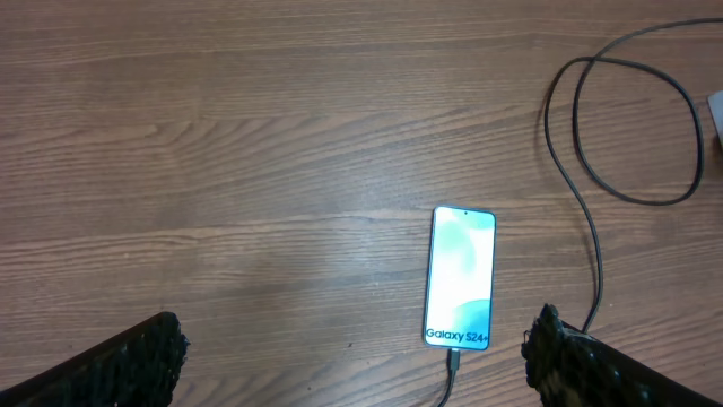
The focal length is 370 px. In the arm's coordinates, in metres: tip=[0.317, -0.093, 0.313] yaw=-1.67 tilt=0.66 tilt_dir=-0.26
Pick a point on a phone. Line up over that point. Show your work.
Phone: at (458, 312)
Spot straight below the gripper: (324, 289)
Error right in the image ~ 0.150 m
Error up in the image ~ -0.024 m
Image right, in the arm's axes = (cos(yaw), sin(yaw)) = (cos(-1.67), sin(-1.67)) = (-0.099, -0.995)
Image up, in the arm's axes = (-sin(yaw), cos(yaw)) = (0.995, -0.099)
Move = error right * image right + error up * image up = 0.150 * (-0.099, -0.995) + (-0.024) * (0.995, -0.099) = (-0.039, -0.147) m
Target = tip + move = (0.317, -0.093) + (-0.039, -0.147) = (0.278, -0.240) m
Length of the move = sqrt((-0.039)**2 + (-0.147)**2) = 0.152 m
Lined up before moving (within 0.02 m)? 0.152 >= 0.02, so no
